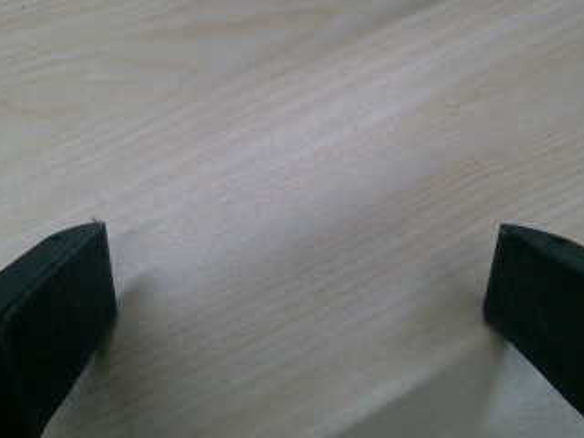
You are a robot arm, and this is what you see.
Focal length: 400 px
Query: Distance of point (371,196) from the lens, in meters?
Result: Point (371,196) sits about 0.116 m away.
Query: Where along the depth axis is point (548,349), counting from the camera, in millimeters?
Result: Somewhere near 74 mm.
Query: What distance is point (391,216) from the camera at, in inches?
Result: It's 4.5 in away.
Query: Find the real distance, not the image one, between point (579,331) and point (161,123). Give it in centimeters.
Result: Looks like 11.5 cm.
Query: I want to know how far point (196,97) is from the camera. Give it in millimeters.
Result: I'd estimate 128 mm.
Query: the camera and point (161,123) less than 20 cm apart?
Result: Yep
